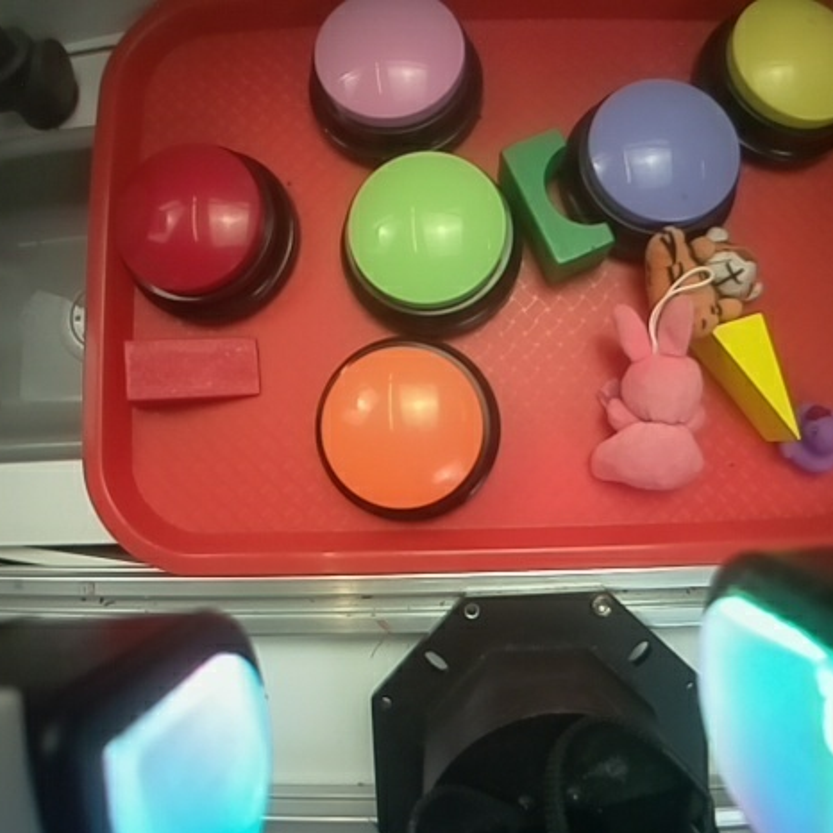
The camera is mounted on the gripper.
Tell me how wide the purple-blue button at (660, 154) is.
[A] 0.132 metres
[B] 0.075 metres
B

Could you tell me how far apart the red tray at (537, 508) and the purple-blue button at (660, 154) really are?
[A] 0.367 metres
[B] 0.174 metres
B

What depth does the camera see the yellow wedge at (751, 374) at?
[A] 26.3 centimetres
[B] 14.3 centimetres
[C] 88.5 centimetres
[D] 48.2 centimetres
A

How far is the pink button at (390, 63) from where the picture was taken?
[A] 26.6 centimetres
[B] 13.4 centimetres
A

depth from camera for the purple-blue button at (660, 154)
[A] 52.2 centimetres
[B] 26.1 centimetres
B

